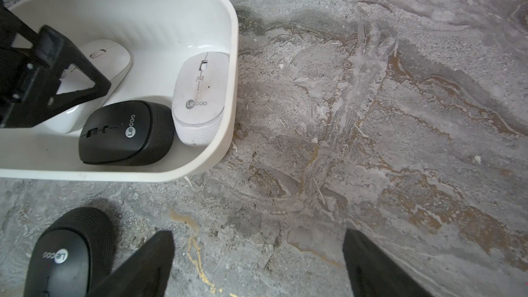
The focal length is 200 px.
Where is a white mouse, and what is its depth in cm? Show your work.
Pixel: (202, 79)
Opposite edges: (193, 145), (204, 52)
Size in the image = √((204 - 193)² + (145 - 52)²) = 94 px
Actual size ≈ 9.6 cm
Distance = focal length · actual size / size in the image = 200 · 9.6 / 94 = 20.4 cm
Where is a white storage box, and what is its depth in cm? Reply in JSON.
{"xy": [169, 22], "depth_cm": 22.5}
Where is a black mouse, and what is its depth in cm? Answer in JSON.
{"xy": [72, 258], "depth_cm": 16.3}
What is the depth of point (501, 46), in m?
0.21
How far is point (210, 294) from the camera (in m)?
0.17
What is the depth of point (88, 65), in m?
0.18
